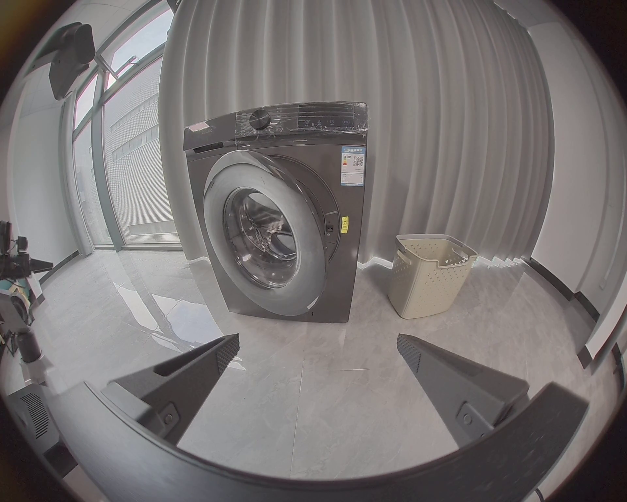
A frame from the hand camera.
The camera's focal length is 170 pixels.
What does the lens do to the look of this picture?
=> It gives a wide fisheye view, with curved lines and dark corners.
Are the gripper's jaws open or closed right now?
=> Wide open
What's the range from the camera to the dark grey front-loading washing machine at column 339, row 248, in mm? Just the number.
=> 559
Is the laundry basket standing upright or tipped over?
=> The laundry basket is standing upright on the floor.
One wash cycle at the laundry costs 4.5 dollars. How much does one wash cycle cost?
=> One wash cycle costs 4.5 dollars.
